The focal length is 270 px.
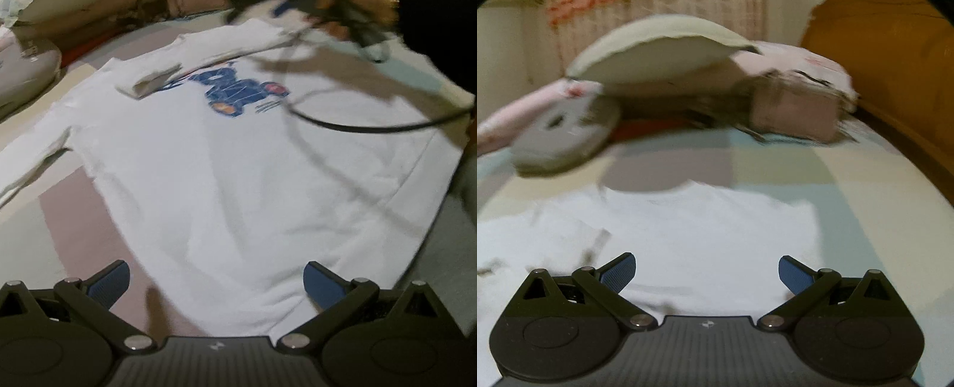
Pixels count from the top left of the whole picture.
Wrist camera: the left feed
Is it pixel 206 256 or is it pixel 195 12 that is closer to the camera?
pixel 206 256

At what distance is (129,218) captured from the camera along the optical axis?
7.66 inches

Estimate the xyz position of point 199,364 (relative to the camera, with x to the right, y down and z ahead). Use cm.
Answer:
(-0.8, 3.9, 5.2)

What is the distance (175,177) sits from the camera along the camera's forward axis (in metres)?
0.221

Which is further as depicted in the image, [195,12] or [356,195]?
[195,12]

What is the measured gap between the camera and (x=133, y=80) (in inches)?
13.73

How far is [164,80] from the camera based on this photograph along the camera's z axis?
0.336 metres

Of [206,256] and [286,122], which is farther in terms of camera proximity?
[286,122]

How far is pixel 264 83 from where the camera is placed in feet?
1.058

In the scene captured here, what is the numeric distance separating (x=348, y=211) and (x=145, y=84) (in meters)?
0.301

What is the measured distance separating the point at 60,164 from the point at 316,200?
0.273 m

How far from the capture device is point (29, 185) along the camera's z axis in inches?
9.42

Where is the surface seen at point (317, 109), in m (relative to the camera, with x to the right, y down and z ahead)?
(0.089, -0.094, 0.281)

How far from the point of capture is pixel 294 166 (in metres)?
0.223

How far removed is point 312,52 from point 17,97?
55.4 cm

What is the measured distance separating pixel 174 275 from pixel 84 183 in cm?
14.4

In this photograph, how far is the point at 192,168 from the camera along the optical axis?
22.6cm

